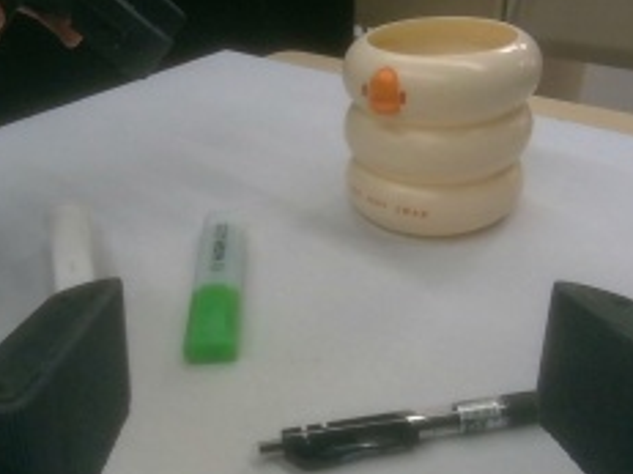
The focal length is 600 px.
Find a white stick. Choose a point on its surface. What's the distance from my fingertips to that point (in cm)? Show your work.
Where the fingertips would meet: pixel (325, 309), depth ≈ 11.2 cm
White stick: pixel (72, 245), depth ≈ 32.4 cm
Forward = object depth - fingertip depth = 32.4 - 11.2 = 21.2 cm
Right of the fingertips ≈ -12.1 cm
Down from the fingertips ≈ -2.2 cm
Total distance = √(forward² + right² + down²) = √(21.2² + (-12.1)² + (-2.2)²) = 24.5 cm
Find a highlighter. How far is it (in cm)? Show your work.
Pixel: (220, 286)
Opposite edges: (194, 288), (243, 292)
Span in pixels = √((243 - 194)² + (292 - 288)²) = 49 px
Physical span ≈ 2.4 cm
Distance from the camera = focal length · physical span / span in pixels = 600 · 2.4 / 49 = 29.4 cm
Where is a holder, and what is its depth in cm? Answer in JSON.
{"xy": [439, 121], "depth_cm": 29.3}
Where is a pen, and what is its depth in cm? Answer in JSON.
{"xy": [398, 431], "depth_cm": 21.9}
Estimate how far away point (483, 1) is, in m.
1.670
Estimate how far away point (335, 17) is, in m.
1.326
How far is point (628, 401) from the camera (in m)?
0.078
